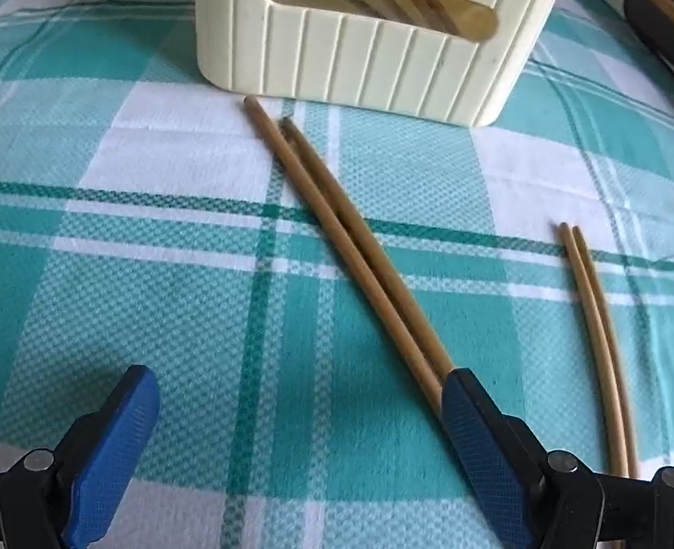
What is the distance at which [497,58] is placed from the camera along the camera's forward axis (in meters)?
0.165

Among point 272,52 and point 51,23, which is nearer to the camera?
point 272,52

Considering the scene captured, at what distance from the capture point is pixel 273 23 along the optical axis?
15.4cm

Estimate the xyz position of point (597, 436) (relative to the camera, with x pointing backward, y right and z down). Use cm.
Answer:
(-13.2, 9.9, 6.1)

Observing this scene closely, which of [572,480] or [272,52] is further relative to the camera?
[272,52]

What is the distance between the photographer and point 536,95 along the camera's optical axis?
239 millimetres

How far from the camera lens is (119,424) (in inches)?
3.31

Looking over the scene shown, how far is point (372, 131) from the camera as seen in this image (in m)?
0.188

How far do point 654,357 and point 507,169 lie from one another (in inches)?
4.54

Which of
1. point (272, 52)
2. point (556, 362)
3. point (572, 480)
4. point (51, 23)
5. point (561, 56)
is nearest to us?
point (572, 480)

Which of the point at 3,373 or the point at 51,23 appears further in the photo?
the point at 51,23

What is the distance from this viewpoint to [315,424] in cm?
12.0

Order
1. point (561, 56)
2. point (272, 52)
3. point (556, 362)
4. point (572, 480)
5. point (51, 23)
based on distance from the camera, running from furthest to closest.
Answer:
1. point (561, 56)
2. point (51, 23)
3. point (272, 52)
4. point (556, 362)
5. point (572, 480)

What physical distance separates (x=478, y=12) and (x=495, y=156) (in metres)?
0.073

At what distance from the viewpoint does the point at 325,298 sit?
0.463 ft

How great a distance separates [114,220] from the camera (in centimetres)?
14.0

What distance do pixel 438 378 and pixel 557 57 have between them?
0.299m

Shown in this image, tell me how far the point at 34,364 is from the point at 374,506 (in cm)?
11.2

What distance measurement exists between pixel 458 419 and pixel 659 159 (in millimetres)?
278

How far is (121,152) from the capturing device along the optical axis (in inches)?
6.17

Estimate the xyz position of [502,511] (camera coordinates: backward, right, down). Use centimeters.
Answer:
(-7.5, 3.5, 4.9)

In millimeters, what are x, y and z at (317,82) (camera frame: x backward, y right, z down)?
(-181, -7, -86)

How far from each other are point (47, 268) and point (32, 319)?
20 mm
